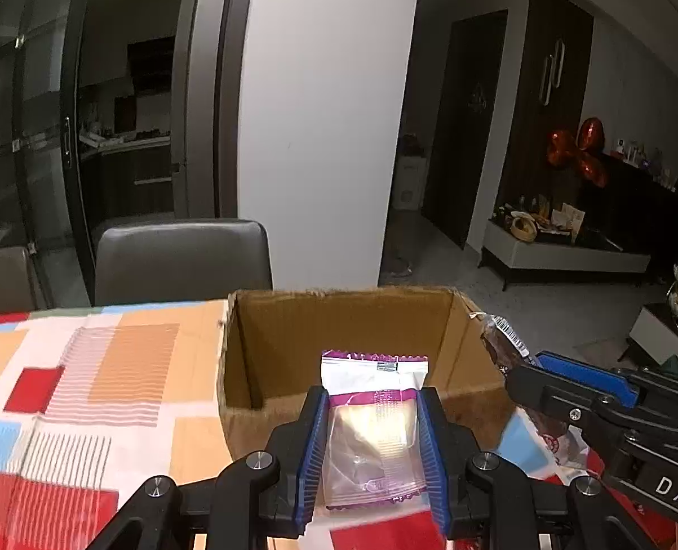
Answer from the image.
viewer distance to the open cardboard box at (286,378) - 36.6cm
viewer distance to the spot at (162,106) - 286.0cm
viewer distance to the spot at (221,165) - 117.4cm
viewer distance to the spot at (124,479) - 26.4cm
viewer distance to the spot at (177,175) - 138.5cm
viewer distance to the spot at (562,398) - 10.9cm
